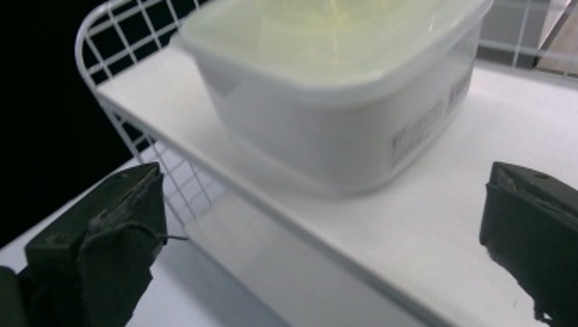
Q1. What's the camera depth reading for the spot at pixel column 521, row 210? Roughly is fine.
A1. 3 in

Q2. Who's closer to the camera, the spot at pixel column 313, row 63 or the spot at pixel column 570, row 247?
A2. The spot at pixel column 570, row 247

Q3. How far is the spot at pixel column 395, row 249 from where the picture was taken? Roughly is fine.
A3. 6 in

Q4. For this image, determine the depth of the spot at pixel column 577, row 0. Roughly is fine.
A4. 66 in

